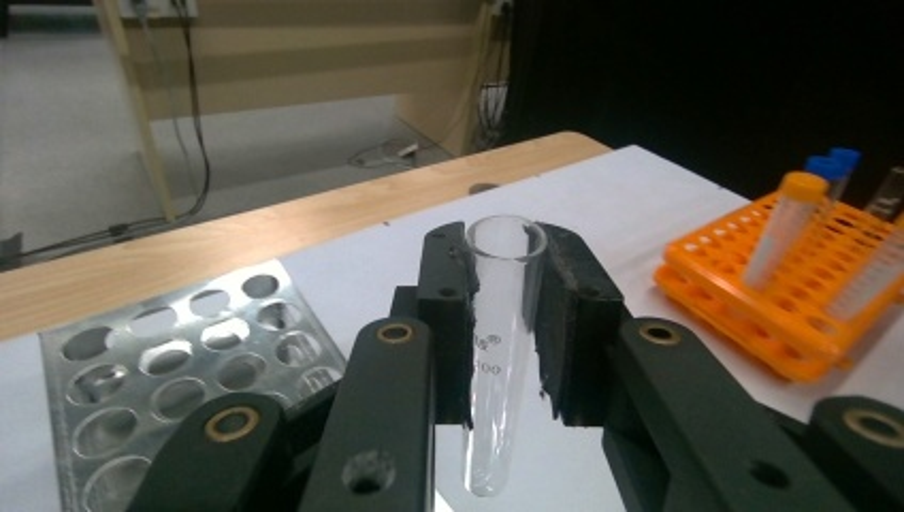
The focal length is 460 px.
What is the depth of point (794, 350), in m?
0.311
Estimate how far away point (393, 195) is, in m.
0.492
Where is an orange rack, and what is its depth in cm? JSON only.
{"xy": [772, 318], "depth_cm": 30.0}
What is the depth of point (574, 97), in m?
1.453
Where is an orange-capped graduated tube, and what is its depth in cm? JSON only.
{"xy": [802, 188], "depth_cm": 27.1}
